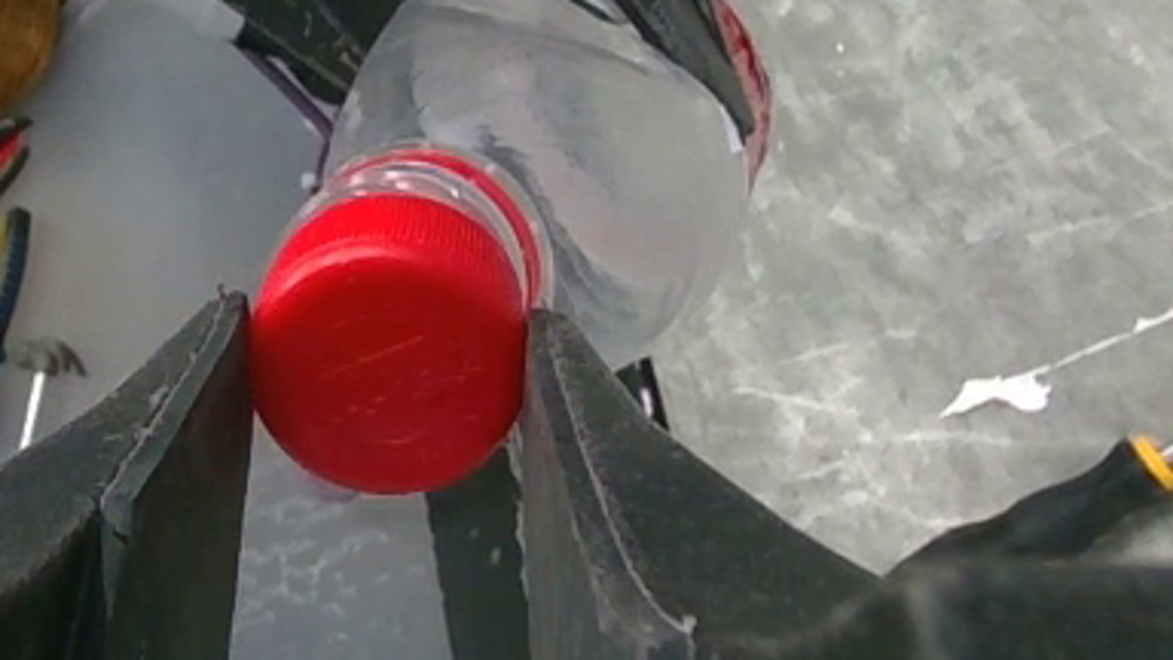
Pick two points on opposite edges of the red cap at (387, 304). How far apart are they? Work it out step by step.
True size ≈ 3.2 cm
Edges: (387, 194), (387, 493)
Size in pixels = 493 - 194 = 299 px
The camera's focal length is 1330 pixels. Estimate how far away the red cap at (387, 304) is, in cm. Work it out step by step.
Depth = focal length * true size / size in pixels = 1330 * 3.2 / 299 = 14.2 cm
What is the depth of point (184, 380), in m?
0.117
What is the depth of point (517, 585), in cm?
53.0
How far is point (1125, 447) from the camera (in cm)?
38.7
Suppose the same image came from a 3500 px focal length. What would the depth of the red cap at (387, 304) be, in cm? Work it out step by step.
Depth = focal length * true size / size in pixels = 3500 * 3.2 / 299 = 37.5 cm
